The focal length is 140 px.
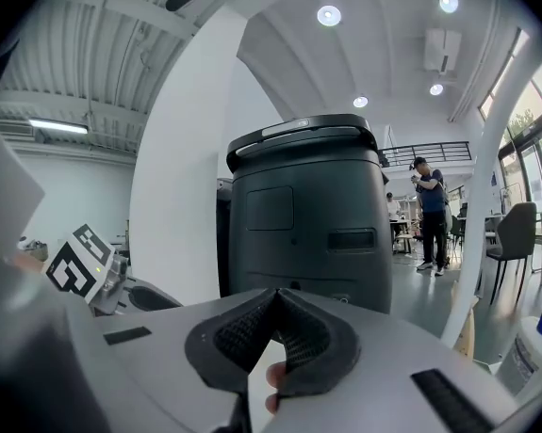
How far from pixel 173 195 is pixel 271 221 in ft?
0.913

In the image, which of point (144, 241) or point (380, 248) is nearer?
point (144, 241)

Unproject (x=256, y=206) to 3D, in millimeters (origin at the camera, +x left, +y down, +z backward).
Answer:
(43, -30, -435)

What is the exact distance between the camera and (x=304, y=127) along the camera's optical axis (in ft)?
1.068

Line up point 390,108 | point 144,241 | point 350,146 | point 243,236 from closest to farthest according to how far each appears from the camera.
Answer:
point 144,241
point 350,146
point 243,236
point 390,108

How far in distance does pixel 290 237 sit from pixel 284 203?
96 mm

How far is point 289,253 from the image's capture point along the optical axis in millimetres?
378

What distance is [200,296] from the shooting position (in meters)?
0.367

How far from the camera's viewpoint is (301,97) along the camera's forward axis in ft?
13.794

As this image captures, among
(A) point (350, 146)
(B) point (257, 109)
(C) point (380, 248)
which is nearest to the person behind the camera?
(C) point (380, 248)

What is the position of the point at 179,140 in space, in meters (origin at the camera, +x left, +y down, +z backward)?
(0.263, -0.218, -0.347)

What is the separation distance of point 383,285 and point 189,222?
55.8cm

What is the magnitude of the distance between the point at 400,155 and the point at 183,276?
6.312 m

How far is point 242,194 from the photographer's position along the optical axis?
471 mm

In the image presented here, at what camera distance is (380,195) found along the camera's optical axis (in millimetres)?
330

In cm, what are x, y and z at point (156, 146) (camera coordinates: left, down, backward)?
(29.7, -18.3, -29.7)

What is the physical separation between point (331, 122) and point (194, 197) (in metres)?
0.420

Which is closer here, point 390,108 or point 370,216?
point 370,216

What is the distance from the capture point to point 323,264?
1.117 ft

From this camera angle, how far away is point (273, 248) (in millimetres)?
399

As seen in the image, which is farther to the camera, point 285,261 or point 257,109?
point 257,109

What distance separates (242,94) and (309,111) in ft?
13.362

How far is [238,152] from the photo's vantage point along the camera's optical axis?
0.498 meters
